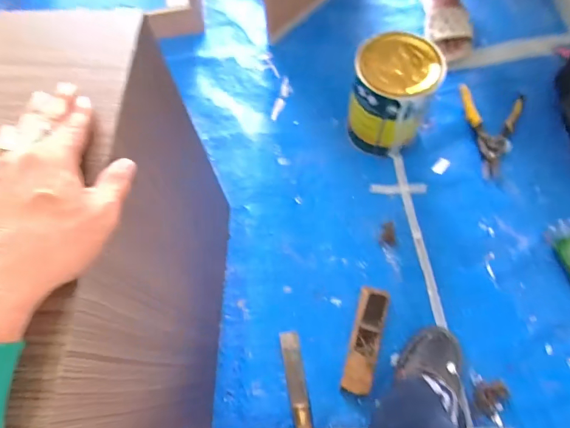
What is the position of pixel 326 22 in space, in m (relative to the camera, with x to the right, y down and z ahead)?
(0.114, -0.525, 1.075)

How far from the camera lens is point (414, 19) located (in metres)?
1.031

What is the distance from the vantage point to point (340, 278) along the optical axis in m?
0.786

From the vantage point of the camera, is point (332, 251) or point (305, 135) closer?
point (332, 251)

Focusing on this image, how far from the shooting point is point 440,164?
2.835ft

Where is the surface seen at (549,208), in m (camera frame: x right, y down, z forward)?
(0.568, -0.011, 0.840)

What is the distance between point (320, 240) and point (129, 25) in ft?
1.789

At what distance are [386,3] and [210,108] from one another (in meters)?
0.573

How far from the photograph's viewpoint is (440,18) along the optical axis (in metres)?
0.976

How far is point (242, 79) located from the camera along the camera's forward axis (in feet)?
3.235

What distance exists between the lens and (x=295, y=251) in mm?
811

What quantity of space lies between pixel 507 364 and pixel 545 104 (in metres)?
0.580

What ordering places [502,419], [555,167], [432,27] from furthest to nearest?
[432,27], [555,167], [502,419]

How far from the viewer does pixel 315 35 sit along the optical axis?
1059mm

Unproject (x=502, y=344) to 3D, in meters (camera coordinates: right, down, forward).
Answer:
(0.402, 0.241, 0.724)

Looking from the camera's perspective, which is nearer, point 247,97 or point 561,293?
point 561,293

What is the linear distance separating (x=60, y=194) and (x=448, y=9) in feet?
3.351

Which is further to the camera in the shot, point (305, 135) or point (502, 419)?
point (305, 135)

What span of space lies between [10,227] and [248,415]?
569mm

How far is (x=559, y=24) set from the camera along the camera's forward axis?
99.4cm

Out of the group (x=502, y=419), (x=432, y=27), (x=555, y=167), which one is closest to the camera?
(x=502, y=419)

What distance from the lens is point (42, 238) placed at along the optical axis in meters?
0.250

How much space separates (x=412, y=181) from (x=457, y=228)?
13.7cm
